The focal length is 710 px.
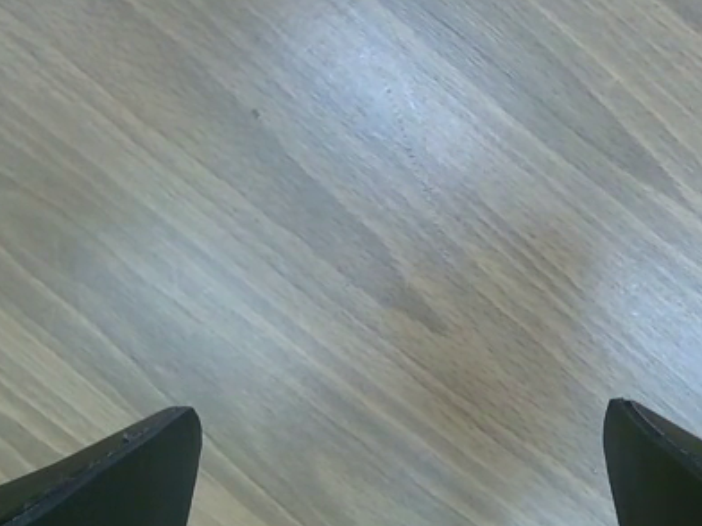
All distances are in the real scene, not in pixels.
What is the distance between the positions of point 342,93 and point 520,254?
3.00 inches

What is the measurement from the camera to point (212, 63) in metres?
0.241

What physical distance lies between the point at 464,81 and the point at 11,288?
17.2 centimetres

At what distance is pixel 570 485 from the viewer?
223 millimetres

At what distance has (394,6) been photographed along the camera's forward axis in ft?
0.746

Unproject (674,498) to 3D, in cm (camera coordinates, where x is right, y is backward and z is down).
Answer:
(5.0, -10.2, 3.6)

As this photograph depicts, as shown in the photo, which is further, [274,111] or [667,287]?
[274,111]

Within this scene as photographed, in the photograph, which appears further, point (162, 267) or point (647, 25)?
point (162, 267)

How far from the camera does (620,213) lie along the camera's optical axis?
216 mm

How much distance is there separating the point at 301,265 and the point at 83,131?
0.285ft

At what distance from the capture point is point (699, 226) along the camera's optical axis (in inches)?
8.29

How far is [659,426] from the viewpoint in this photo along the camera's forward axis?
11.8cm

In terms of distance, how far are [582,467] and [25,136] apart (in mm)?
219

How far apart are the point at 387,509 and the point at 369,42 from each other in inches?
6.06

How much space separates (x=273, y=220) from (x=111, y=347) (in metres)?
0.074

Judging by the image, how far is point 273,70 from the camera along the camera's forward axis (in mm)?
237

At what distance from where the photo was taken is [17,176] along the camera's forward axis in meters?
0.258

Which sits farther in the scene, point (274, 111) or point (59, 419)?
point (59, 419)

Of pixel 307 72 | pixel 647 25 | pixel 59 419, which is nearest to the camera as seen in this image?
pixel 647 25

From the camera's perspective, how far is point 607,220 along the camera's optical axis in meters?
0.216

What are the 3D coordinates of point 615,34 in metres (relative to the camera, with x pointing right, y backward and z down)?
(0.080, -0.213, -0.069)

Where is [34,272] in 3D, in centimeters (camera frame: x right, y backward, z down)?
(-11.0, -25.9, 0.4)

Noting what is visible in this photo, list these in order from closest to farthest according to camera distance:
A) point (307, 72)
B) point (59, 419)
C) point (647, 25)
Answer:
point (647, 25) < point (307, 72) < point (59, 419)
